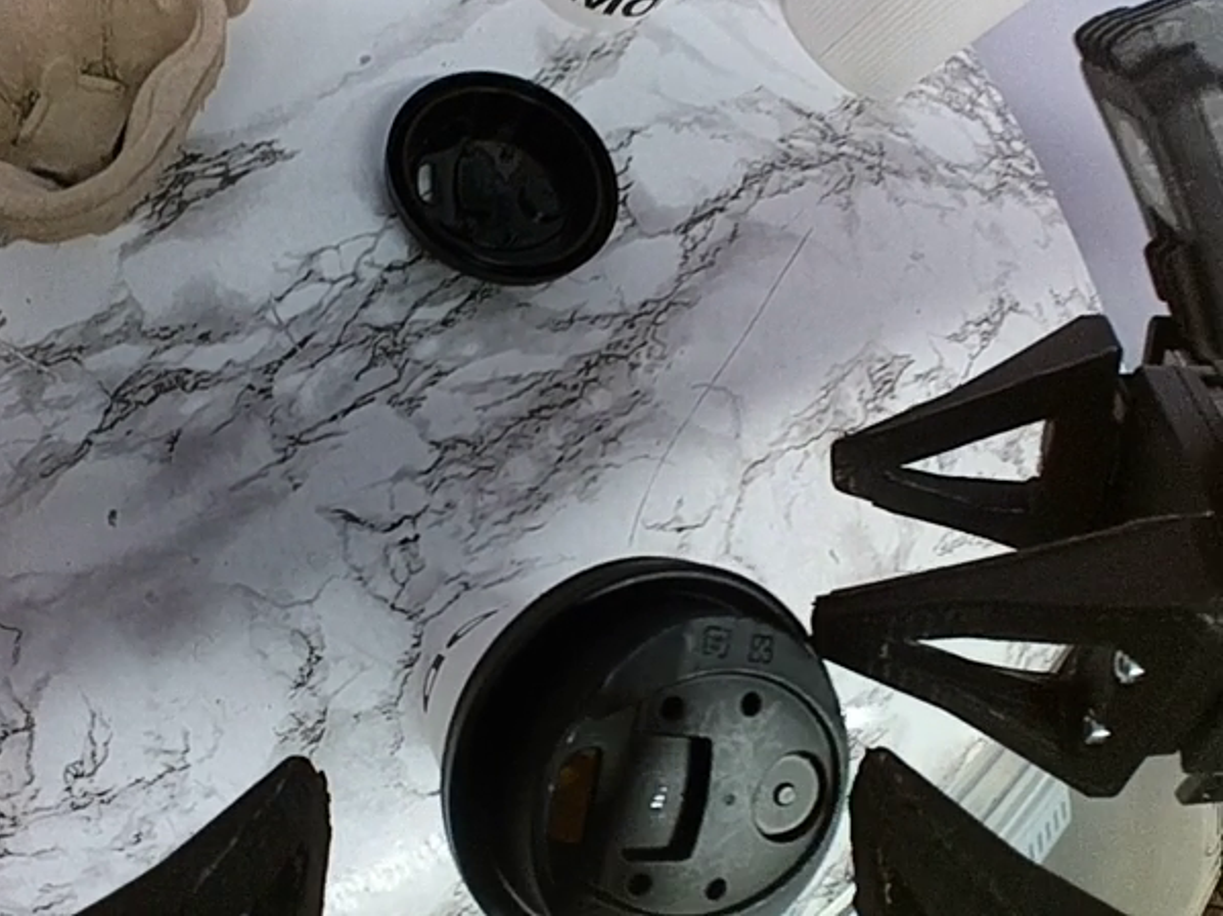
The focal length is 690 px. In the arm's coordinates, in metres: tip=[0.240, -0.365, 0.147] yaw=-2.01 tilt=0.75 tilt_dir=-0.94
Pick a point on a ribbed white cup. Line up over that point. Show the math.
Ribbed white cup: pixel (880, 7)
Going straight down, the gripper lands at: (559, 779)
Error right in the picture ≈ 0.214 m
Error up in the picture ≈ 0.328 m
Picture right, in the arm's axes = (cos(yaw), sin(yaw)) = (cos(-2.01), sin(-2.01)) = (-0.425, -0.905)
Picture up, in the arm's axes = (-sin(yaw), cos(yaw)) = (0.905, -0.425)
Move = error right * picture right + error up * picture up = 0.214 * (-0.425, -0.905) + 0.328 * (0.905, -0.425) = (0.206, -0.333) m
Goal = tip + move = (0.240, -0.365) + (0.206, -0.333) = (0.446, -0.698) m
Length of the move = sqrt(0.206^2 + (-0.333)^2) = 0.392 m
Already lined up (within 0.02 m)? 0.392 >= 0.02, so no
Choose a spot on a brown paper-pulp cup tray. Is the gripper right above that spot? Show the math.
Brown paper-pulp cup tray: pixel (62, 86)
Going straight down, the gripper lands at: (559, 779)
Error right in the picture ≈ -0.153 m
Error up in the picture ≈ 0.199 m
Picture right, in the arm's axes = (cos(yaw), sin(yaw)) = (cos(-2.01), sin(-2.01)) = (-0.425, -0.905)
Picture up, in the arm's axes = (-sin(yaw), cos(yaw)) = (0.905, -0.425)
Move = error right * picture right + error up * picture up = -0.153 * (-0.425, -0.905) + 0.199 * (0.905, -0.425) = (0.245, 0.054) m
Goal = tip + move = (0.240, -0.365) + (0.245, 0.054) = (0.485, -0.311) m
Length of the move = sqrt(0.245^2 + 0.054^2) = 0.251 m
Lined up (within 0.02 m)? 0.251 >= 0.02, so no
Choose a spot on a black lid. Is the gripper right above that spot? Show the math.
Black lid: pixel (502, 180)
Going straight down, the gripper lands at: (559, 779)
Error right in the picture ≈ 0.023 m (measured parallel to the ground, though from here the point appears left of the landing spot)
Error up in the picture ≈ 0.186 m
Picture right, in the arm's axes = (cos(yaw), sin(yaw)) = (cos(-2.01), sin(-2.01)) = (-0.425, -0.905)
Picture up, in the arm's axes = (-sin(yaw), cos(yaw)) = (0.905, -0.425)
Move = error right * picture right + error up * picture up = 0.023 * (-0.425, -0.905) + 0.186 * (0.905, -0.425) = (0.159, -0.100) m
Goal = tip + move = (0.240, -0.365) + (0.159, -0.100) = (0.399, -0.465) m
Length of the move = sqrt(0.159^2 + (-0.100)^2) = 0.188 m
Lined up (within 0.02 m)? 0.188 >= 0.02, so no
